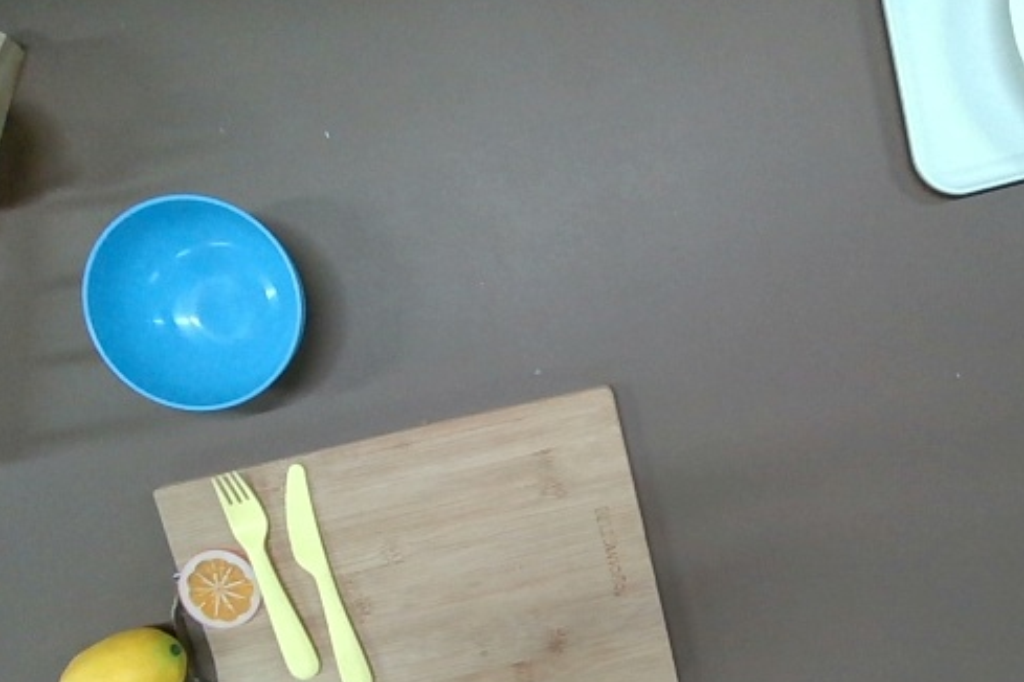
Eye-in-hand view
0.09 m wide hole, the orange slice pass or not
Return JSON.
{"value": true}
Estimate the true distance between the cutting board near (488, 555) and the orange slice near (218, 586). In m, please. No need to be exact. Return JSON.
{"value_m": 0.19}
